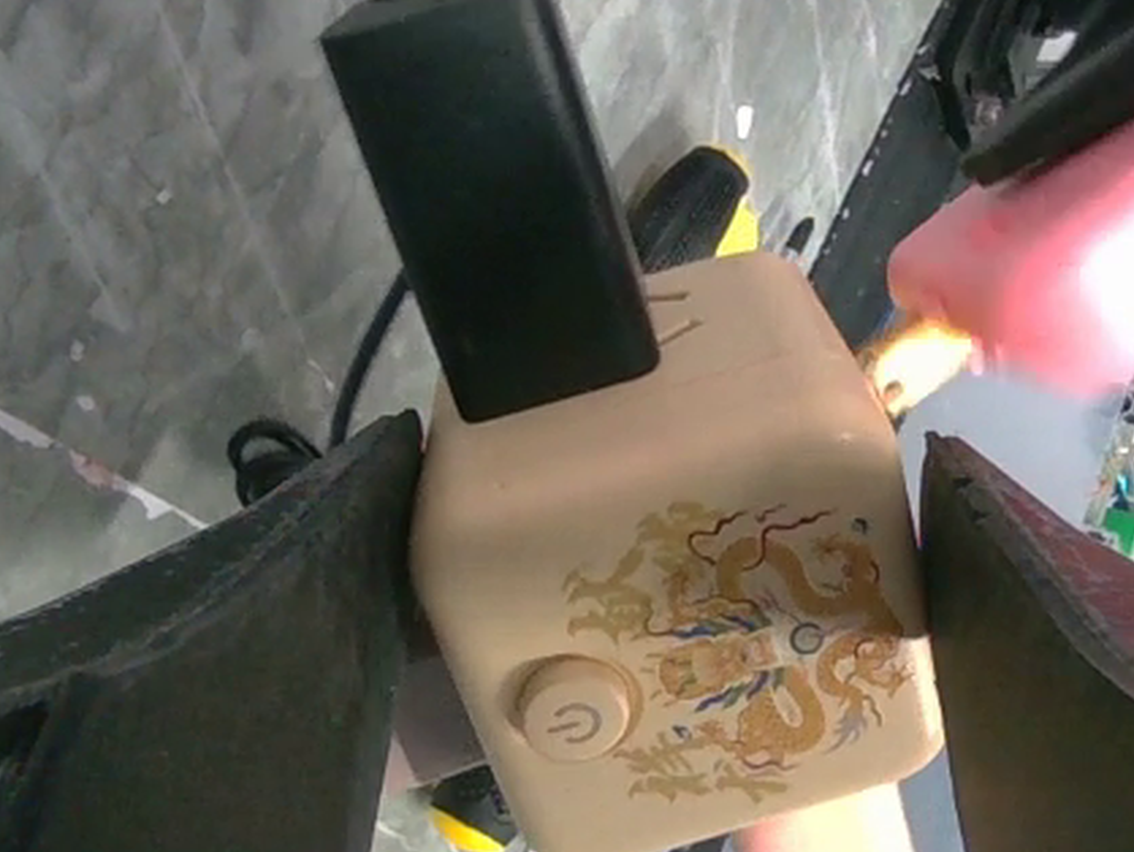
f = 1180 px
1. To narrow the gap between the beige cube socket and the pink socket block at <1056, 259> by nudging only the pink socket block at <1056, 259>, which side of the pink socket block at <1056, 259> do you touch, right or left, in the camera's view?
right
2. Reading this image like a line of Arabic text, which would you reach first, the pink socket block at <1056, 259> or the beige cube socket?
the pink socket block
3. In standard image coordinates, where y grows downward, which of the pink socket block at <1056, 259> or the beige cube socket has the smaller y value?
the pink socket block
